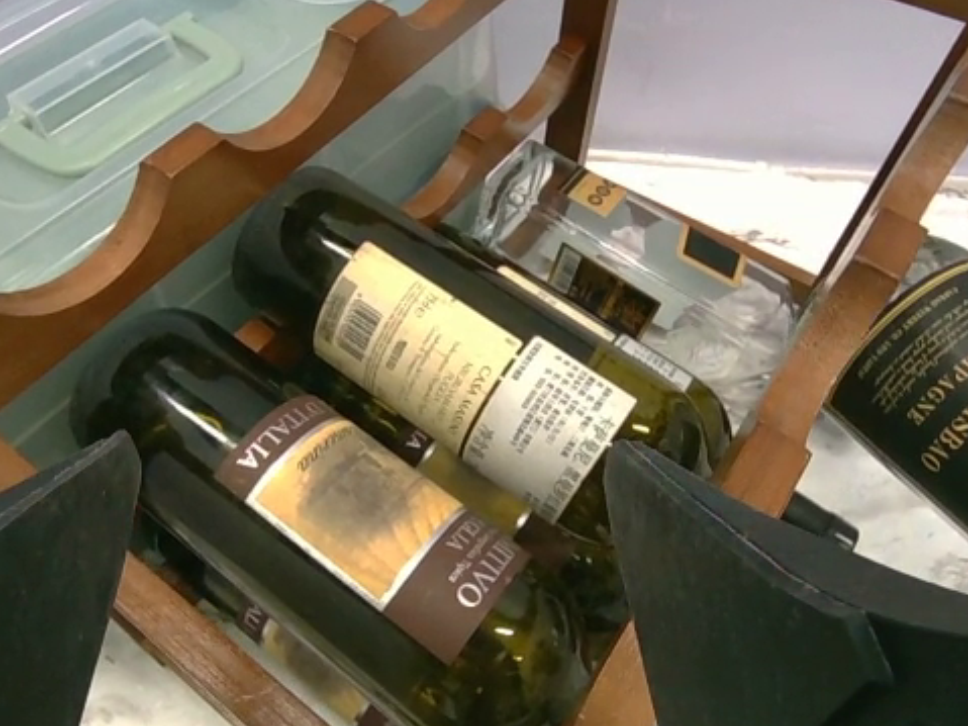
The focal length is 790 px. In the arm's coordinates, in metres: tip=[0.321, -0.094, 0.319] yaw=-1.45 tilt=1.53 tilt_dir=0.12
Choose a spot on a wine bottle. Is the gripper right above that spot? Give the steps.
Wine bottle: pixel (940, 393)
Going straight down, the gripper lands at: (386, 663)
Offset right in the image ≈ 0.189 m
Offset up in the image ≈ 0.077 m
Image right, in the arm's axes = (cos(yaw), sin(yaw)) = (cos(-1.45), sin(-1.45)) = (0.121, -0.993)
Image up, in the arm's axes = (-sin(yaw), cos(yaw)) = (0.993, 0.121)
Move = offset right × image right + offset up × image up = 0.189 × (0.121, -0.993) + 0.077 × (0.993, 0.121) = (0.099, -0.178) m
Goal = tip + move = (0.321, -0.094) + (0.099, -0.178) = (0.420, -0.272) m
Length of the move = √(0.099² + (-0.178)²) = 0.204 m
Lined up (within 0.02 m)? 0.204 ≥ 0.02, so no
